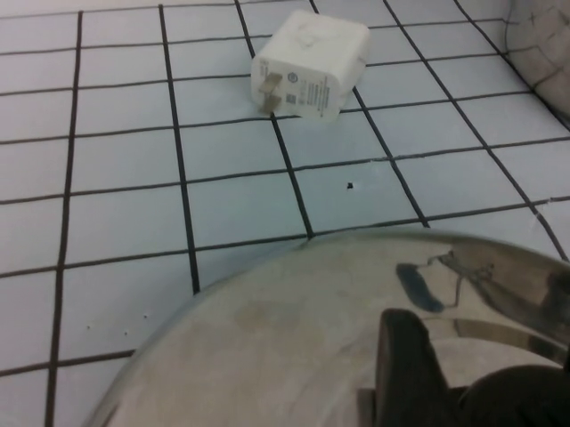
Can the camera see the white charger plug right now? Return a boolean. true
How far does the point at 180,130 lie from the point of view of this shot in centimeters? 27.2
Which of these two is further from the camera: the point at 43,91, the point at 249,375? point at 43,91
